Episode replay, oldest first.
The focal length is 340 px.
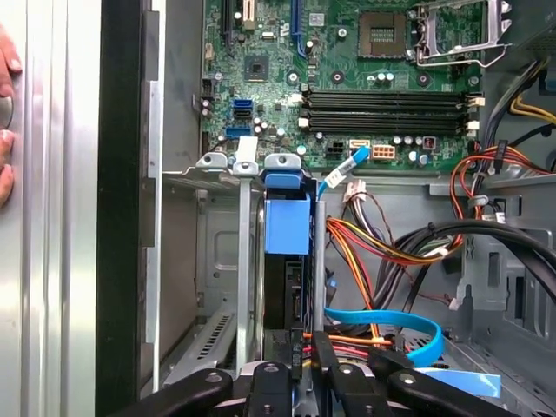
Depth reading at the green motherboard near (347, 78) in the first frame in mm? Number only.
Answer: 301
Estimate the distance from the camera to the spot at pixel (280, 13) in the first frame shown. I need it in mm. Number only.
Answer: 303
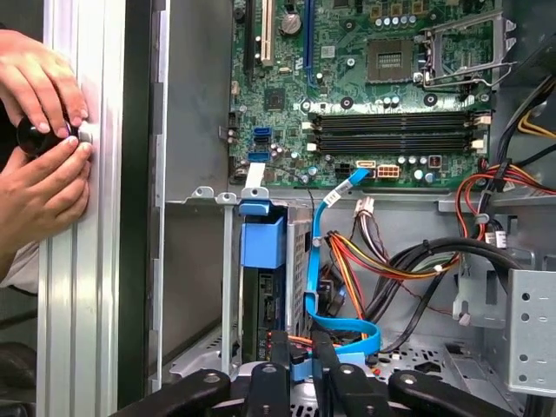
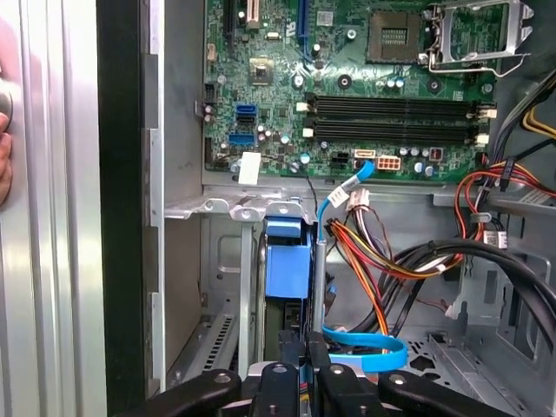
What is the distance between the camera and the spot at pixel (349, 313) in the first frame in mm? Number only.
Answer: 211
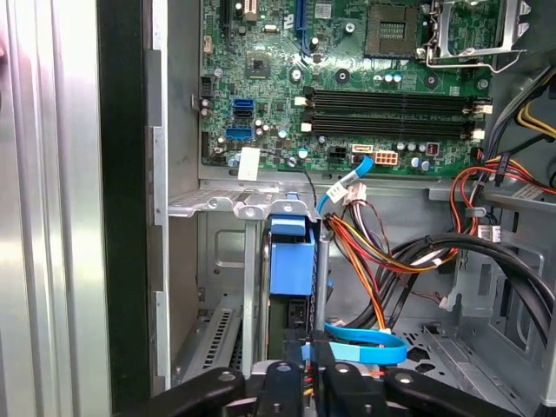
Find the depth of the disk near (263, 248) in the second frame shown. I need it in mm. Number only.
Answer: 204
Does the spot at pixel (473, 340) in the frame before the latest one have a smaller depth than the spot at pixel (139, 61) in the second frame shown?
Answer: No.
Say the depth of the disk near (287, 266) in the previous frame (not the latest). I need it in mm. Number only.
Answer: 168
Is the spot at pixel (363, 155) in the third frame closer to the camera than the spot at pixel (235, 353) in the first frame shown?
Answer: No.
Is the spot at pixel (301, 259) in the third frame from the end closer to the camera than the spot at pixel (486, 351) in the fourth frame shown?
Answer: Yes.
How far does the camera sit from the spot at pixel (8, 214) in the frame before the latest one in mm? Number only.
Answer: 338
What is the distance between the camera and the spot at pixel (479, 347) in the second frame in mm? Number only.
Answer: 308
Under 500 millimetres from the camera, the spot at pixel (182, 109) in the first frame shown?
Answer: Yes.
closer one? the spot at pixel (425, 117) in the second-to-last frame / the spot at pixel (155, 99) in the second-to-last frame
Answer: spot at pixel (155, 99) in the second-to-last frame
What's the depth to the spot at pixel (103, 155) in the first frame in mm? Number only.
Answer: 151
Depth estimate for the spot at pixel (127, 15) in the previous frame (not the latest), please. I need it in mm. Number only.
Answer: 141
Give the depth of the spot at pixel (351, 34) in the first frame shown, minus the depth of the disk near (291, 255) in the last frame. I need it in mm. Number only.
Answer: 132
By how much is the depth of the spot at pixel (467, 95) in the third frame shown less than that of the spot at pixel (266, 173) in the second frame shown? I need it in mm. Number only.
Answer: 61
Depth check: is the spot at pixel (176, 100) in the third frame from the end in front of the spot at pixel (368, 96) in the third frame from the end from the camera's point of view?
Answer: Yes.
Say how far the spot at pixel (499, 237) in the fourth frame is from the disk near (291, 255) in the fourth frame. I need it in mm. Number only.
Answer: 193
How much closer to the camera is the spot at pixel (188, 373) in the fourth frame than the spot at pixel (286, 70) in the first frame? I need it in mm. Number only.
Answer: 82
